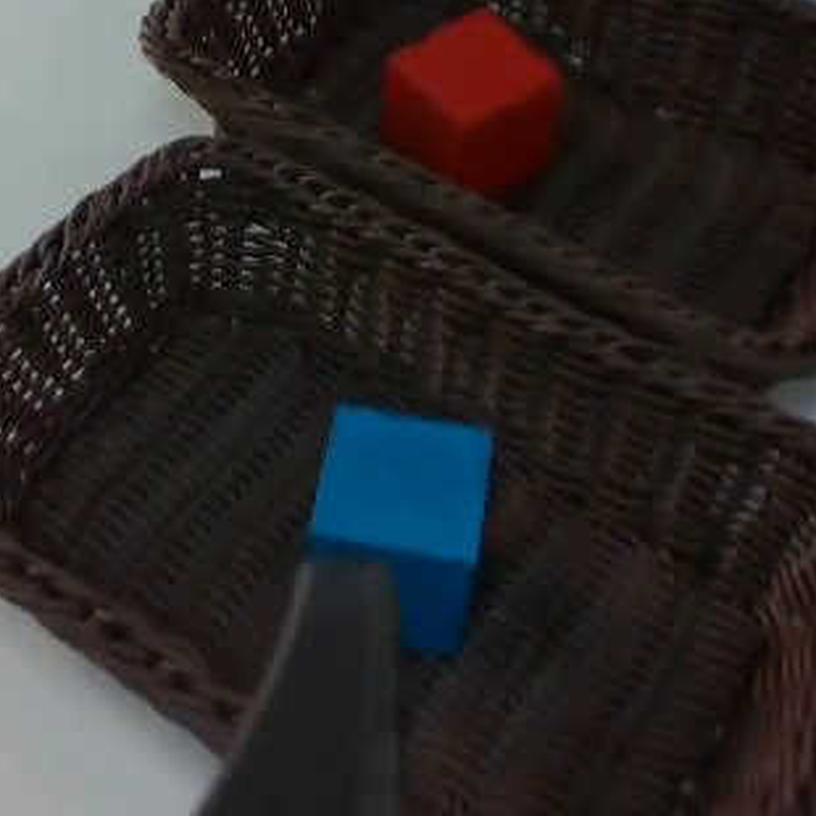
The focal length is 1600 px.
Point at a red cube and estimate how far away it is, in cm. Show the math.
Position in the image: (475, 93)
Opposite edges: (405, 49), (546, 167)
Size in the image = sqrt((546 - 405)^2 + (167 - 49)^2) = 184 px
Actual size: about 7.4 cm
Depth = focal length * actual size / size in the image = 1600 * 7.4 / 184 = 64.3 cm
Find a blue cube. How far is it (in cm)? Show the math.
Position in the image: (406, 480)
Opposite edges: (315, 513), (480, 545)
Size in the image = sqrt((480 - 315)^2 + (545 - 513)^2) = 168 px
Actual size: about 4.8 cm
Depth = focal length * actual size / size in the image = 1600 * 4.8 / 168 = 45.7 cm
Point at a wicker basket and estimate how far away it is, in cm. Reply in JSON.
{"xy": [767, 159], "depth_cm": 65.4}
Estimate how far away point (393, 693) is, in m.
0.094
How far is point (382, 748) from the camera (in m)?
0.087
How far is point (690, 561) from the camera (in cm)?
51.5
